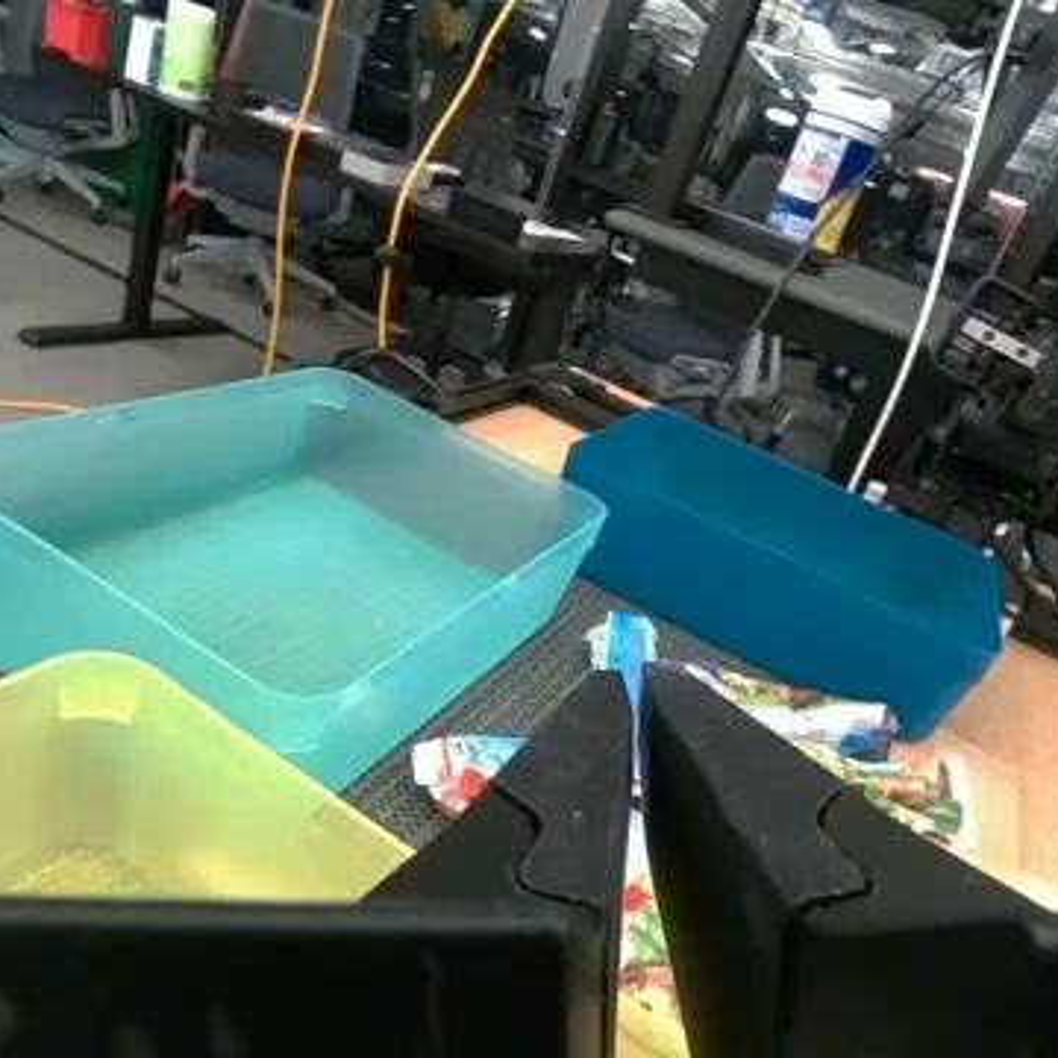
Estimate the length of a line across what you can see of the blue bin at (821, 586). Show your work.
Physical size ~ 24.5 cm
Edges: (567, 469), (988, 665)
Apparent size = sqrt((988 - 567)**2 + (665 - 469)**2) = 464 px
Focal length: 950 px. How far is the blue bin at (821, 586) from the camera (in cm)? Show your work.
Distance from the camera = focal length * physical size / apparent size = 950 * 24.5 / 464 = 50.2 cm
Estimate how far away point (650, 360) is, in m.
2.66
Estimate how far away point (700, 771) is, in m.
0.08
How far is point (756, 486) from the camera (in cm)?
66.4
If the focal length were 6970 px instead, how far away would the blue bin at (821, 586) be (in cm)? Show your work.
Distance from the camera = focal length * physical size / apparent size = 6970 * 24.5 / 464 = 368.0 cm
